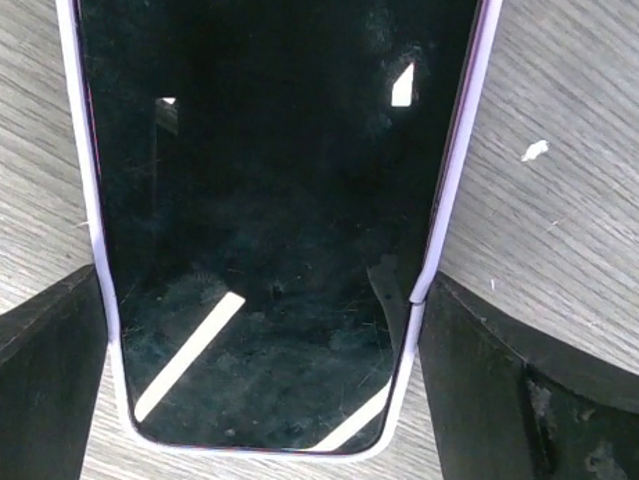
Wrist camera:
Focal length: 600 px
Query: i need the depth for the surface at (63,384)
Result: around 11.0 cm
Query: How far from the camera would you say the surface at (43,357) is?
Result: around 10.0 cm
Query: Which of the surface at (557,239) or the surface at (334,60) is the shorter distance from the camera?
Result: the surface at (334,60)
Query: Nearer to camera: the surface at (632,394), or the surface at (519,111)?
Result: the surface at (632,394)
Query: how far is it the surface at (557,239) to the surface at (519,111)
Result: around 3.7 cm
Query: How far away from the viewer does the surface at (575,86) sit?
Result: around 12.6 cm
